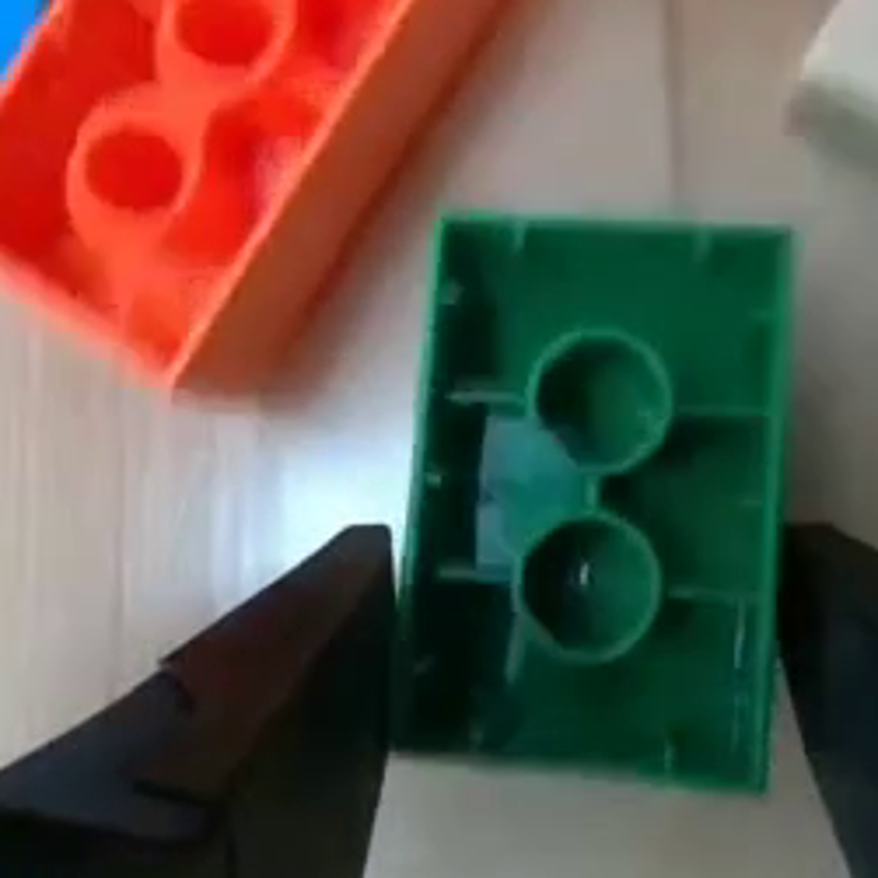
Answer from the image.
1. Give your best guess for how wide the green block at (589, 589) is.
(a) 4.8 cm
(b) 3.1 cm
(b) 3.1 cm
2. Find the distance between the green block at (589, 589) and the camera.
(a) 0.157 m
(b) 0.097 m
(b) 0.097 m
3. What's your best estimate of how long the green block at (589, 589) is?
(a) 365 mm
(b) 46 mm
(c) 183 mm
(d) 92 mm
(b) 46 mm
